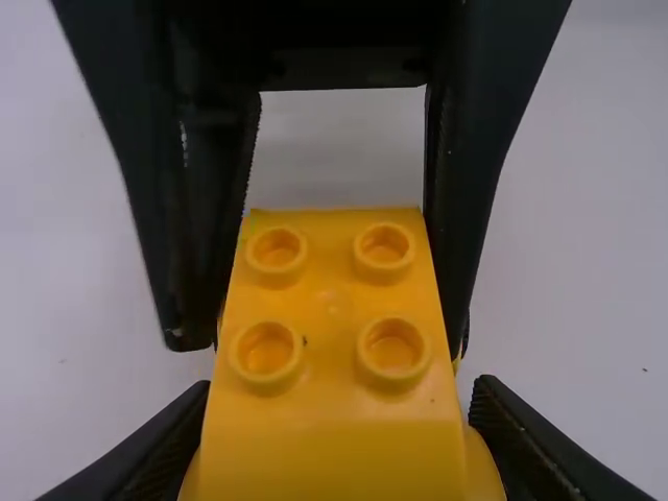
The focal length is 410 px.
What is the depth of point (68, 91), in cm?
20.3
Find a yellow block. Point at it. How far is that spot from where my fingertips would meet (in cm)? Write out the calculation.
Where the fingertips would meet: at (345, 402), depth ≈ 9.5 cm
Yellow block: at (332, 406), depth ≈ 5.3 cm
Forward = object depth − fingertip depth = 5.3 − 9.5 = -4.2 cm
Right of the fingertips ≈ -0.2 cm
Down from the fingertips ≈ -1.5 cm
Straight-line distance = √(forward² + right² + down²) = √((-4.2)² + (-0.2)² + (-1.5)²) = 4.5 cm
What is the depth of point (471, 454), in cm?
6.3
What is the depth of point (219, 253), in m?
0.09
